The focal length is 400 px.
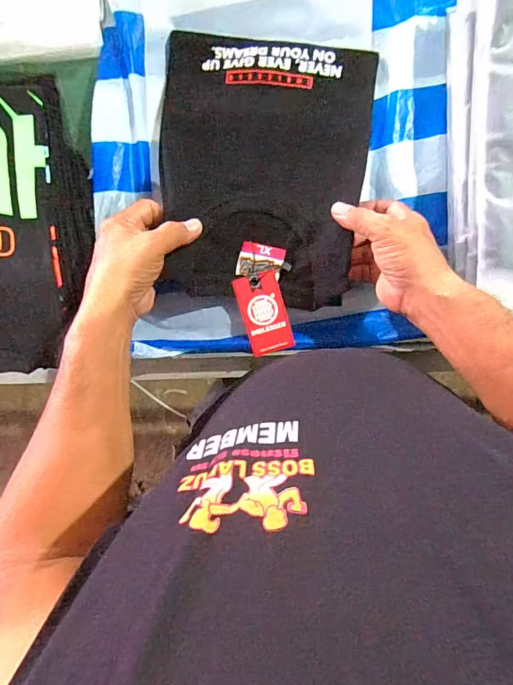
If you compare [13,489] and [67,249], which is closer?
[13,489]

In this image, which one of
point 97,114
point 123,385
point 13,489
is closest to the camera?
point 13,489

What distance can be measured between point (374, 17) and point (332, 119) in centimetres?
12.0

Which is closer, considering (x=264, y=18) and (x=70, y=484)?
(x=70, y=484)

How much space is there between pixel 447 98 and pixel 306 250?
225mm

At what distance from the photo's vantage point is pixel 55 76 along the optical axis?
44.8 centimetres

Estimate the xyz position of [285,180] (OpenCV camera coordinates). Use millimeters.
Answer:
(32, -177, 437)

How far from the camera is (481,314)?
1.107 ft

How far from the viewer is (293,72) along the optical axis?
42.6cm

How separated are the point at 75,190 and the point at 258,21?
0.894ft

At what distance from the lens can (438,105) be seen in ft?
1.453

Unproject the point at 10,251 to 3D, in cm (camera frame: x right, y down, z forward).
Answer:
(-24.2, -9.0, 39.4)

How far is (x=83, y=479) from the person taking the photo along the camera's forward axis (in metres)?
0.340

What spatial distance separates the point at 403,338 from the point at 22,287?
0.412m

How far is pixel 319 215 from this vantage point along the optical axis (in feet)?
1.423

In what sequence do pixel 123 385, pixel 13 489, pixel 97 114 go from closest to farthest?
pixel 13 489, pixel 123 385, pixel 97 114

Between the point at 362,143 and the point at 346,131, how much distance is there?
0.86 inches

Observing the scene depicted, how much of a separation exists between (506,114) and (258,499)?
0.418 metres

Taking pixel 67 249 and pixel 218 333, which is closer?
pixel 67 249

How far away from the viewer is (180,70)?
43.2cm

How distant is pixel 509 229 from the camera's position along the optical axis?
38.6 centimetres

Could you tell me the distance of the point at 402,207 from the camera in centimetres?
42.3

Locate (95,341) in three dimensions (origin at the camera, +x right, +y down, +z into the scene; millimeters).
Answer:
(-143, -1, 357)
